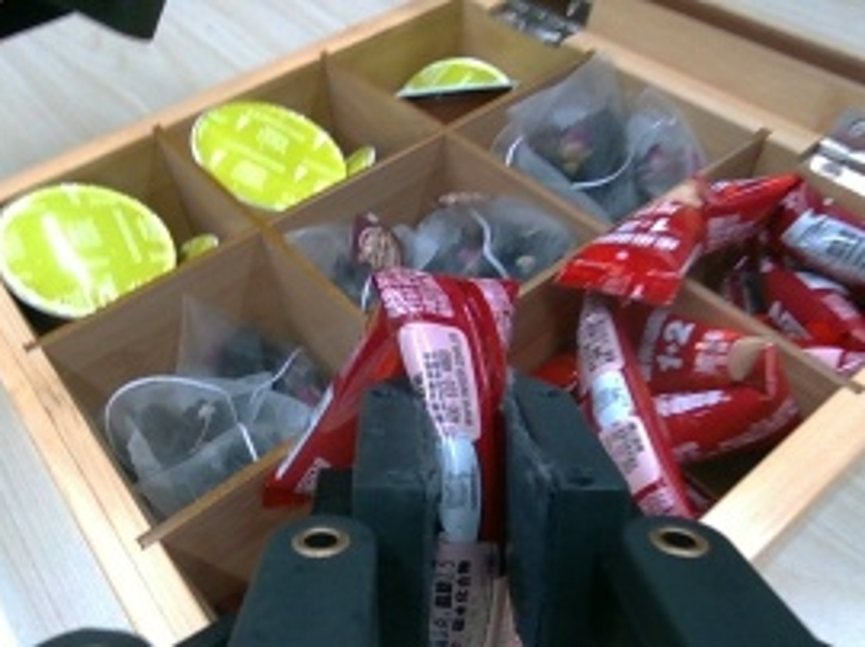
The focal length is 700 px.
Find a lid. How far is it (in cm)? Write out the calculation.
Pixel: (78, 245)
Endpoints: (3, 280), (147, 209)
Span in pixels = √((147 − 3)² + (280 − 209)²) = 161 px
True span ≈ 5.1 cm
Depth = focal length × true span / span in pixels = 700 × 5.1 / 161 = 22.2 cm
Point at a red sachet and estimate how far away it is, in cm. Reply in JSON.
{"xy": [632, 264], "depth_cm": 16.0}
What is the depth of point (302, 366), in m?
0.211
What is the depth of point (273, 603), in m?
0.060
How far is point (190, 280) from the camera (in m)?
0.193
